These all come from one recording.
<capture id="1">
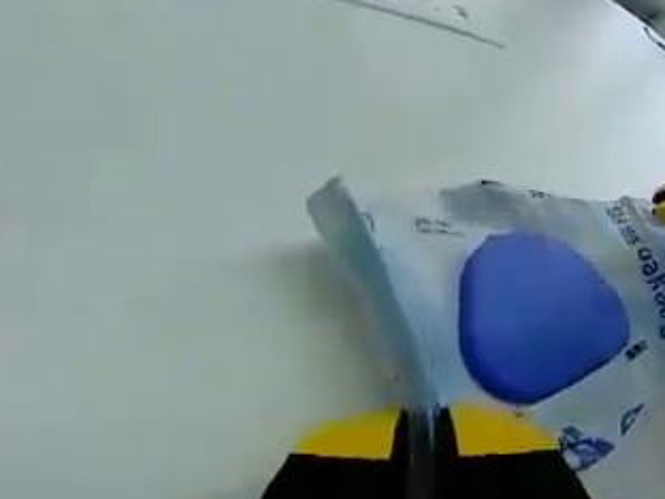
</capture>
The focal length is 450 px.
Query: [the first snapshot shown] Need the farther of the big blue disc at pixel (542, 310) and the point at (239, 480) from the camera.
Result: Between the big blue disc at pixel (542, 310) and the point at (239, 480), the one lying at greater depth is the big blue disc at pixel (542, 310).
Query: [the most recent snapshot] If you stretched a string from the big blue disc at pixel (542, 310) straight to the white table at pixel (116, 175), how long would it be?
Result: Between the big blue disc at pixel (542, 310) and the white table at pixel (116, 175), the distance is 176 mm.
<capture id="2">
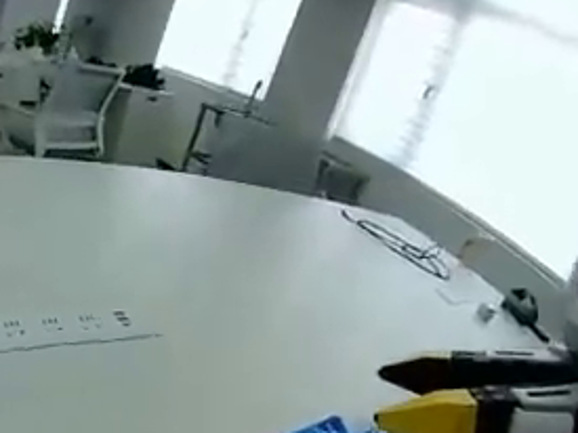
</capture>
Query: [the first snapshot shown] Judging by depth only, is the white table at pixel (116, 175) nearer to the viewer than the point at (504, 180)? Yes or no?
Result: yes
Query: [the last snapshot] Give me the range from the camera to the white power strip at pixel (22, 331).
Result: From the lens, the white power strip at pixel (22, 331) is about 363 mm away.
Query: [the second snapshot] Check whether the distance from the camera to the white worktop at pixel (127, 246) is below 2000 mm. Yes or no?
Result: yes
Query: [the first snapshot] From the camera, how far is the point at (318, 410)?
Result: The point at (318, 410) has a depth from the camera of 133 mm.
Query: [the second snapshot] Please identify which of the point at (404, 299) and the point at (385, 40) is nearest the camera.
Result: Depth-wise, of the point at (404, 299) and the point at (385, 40), the nearer is the point at (404, 299).
